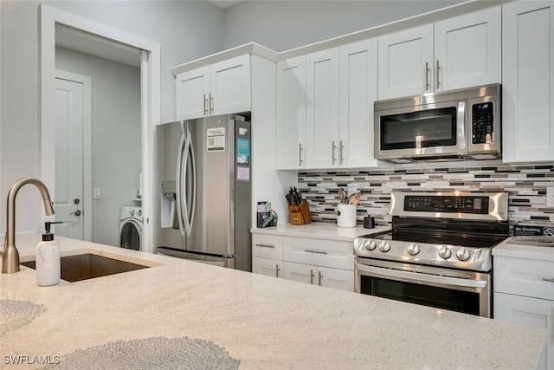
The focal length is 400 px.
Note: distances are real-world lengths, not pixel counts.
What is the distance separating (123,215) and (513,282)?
388 cm

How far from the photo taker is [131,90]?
15.6 ft

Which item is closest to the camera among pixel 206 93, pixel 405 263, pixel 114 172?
pixel 405 263

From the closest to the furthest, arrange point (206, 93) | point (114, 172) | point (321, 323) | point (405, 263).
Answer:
point (321, 323)
point (405, 263)
point (206, 93)
point (114, 172)

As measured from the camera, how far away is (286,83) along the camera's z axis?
3170 mm

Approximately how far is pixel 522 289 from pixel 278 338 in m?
1.57

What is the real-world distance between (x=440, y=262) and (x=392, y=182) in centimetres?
98

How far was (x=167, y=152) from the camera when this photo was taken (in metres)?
3.22

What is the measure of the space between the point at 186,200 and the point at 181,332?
2249 mm

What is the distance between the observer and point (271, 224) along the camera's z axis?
3.07 m

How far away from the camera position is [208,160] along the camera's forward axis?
116 inches

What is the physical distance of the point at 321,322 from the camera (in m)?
0.93

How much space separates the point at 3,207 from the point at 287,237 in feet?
5.95

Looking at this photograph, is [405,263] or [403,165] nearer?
[405,263]

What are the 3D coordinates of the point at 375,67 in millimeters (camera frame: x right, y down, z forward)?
(670, -802, 2697)

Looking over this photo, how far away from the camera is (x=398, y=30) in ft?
8.50

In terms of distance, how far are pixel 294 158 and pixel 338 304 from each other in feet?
6.98

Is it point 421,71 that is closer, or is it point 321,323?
point 321,323

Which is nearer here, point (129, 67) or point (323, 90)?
point (323, 90)

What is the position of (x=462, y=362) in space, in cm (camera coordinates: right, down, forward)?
(34, 32, 72)

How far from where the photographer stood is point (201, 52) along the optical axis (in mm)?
3805

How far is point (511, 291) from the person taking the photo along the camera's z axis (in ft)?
6.29

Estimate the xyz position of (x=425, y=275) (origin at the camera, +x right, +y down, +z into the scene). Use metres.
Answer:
(0.79, 0.48, 2.11)
